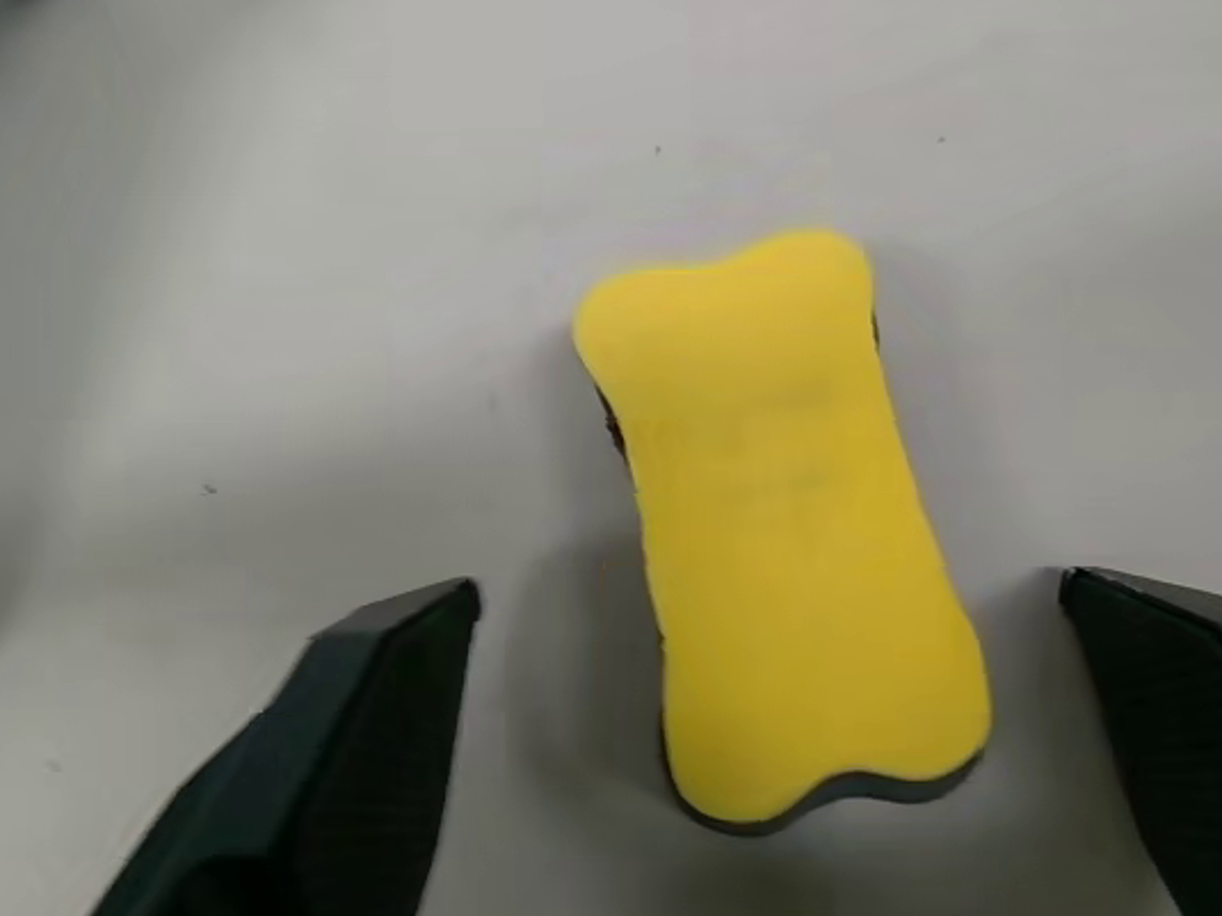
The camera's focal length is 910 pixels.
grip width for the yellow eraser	0.031 m.
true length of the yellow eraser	0.065 m.
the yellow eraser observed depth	0.096 m.
